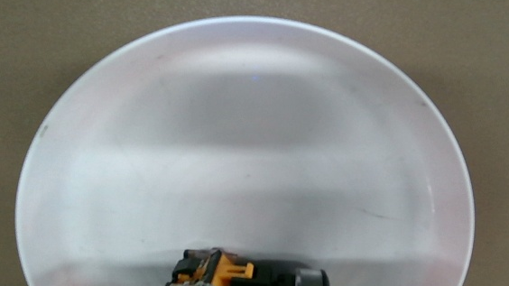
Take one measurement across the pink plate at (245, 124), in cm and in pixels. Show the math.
Physical size ≈ 17.6 cm
Edge pixels: (16, 205), (473, 205)
Apparent size = 473 - 16 = 457 px
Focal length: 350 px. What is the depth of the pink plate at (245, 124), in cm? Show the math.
Distance from the camera = focal length · physical size / apparent size = 350 · 17.6 / 457 = 13.5 cm
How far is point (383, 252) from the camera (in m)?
0.165
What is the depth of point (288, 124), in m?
0.145
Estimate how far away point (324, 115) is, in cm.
14.4
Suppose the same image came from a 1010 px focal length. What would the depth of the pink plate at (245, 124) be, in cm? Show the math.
Distance from the camera = focal length · physical size / apparent size = 1010 · 17.6 / 457 = 38.9 cm
